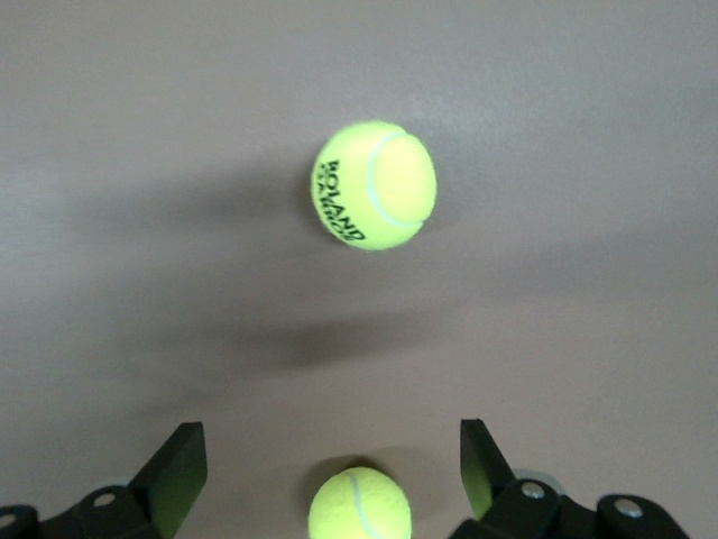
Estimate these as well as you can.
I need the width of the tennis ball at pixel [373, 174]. Around 64 mm across.
